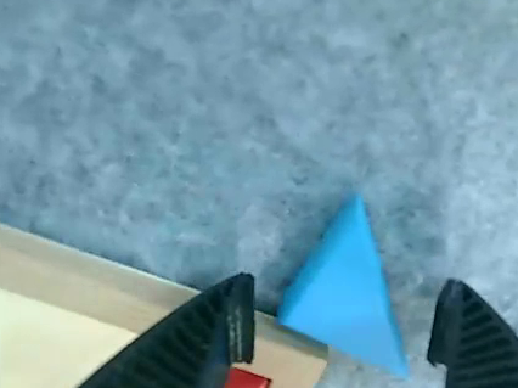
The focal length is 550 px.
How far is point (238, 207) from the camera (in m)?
0.117
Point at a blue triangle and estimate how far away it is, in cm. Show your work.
Location: (337, 301)
Edges: (278, 313), (385, 284)
Apparent size = sqrt((385 - 278)**2 + (313 - 284)**2) = 111 px
Actual size ~ 2.3 cm
Distance from the camera = focal length * actual size / apparent size = 550 * 2.3 / 111 = 11.4 cm
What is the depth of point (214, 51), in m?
0.102
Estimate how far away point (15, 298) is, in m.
0.124
